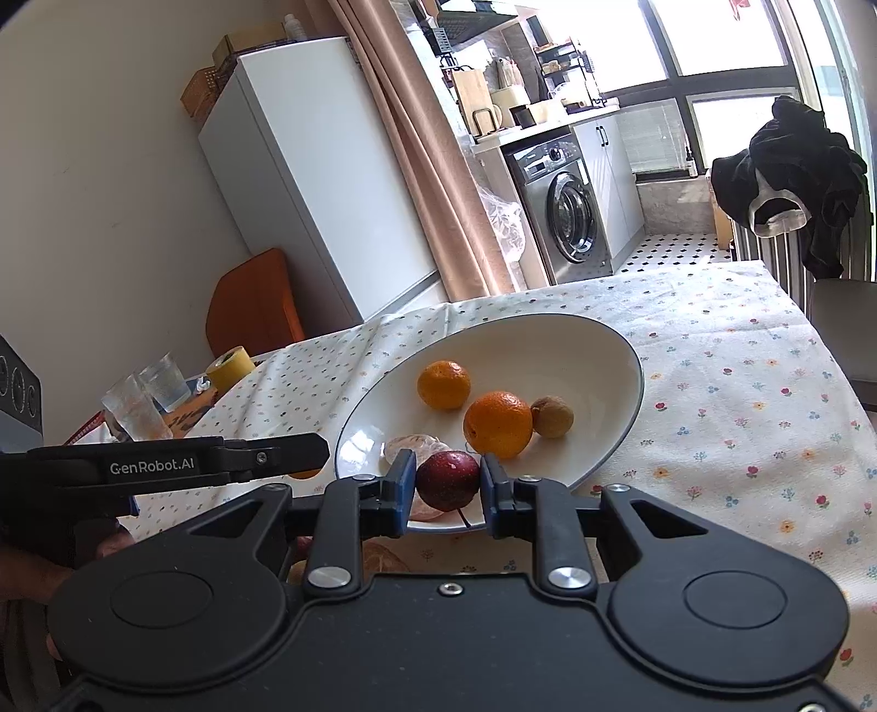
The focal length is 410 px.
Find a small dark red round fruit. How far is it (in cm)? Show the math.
Location: (449, 478)
Edges: (447, 451), (447, 511)
Span in the image = 511 − 451 = 60 px
True span ≈ 1.9 cm
Depth = focal length × true span ÷ span in the image = 410 × 1.9 ÷ 60 = 13.0 cm
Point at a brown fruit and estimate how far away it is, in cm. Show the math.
Location: (552, 416)
Edges: (549, 396), (556, 437)
Span in the image = √((556 − 549)² + (437 − 396)²) = 42 px
True span ≈ 2.6 cm
Depth = focal length × true span ÷ span in the image = 410 × 2.6 ÷ 42 = 25.4 cm
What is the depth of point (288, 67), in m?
0.856
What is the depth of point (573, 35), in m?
1.942
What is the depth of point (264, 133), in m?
0.890
